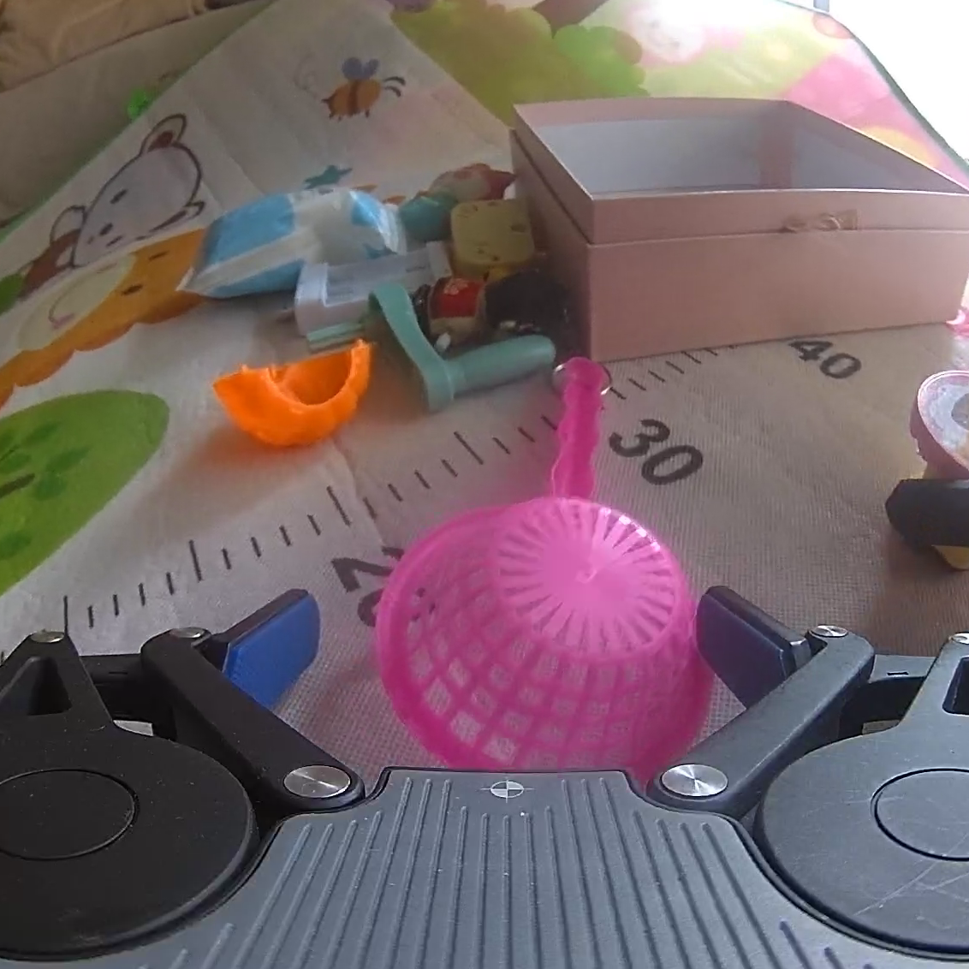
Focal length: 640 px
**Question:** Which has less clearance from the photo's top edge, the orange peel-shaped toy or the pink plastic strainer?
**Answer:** The orange peel-shaped toy

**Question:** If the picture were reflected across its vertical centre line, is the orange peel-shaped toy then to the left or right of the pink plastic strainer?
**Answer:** Right

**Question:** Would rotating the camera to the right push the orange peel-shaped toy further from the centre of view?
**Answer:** Yes

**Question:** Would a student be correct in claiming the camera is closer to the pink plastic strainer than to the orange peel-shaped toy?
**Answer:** Yes

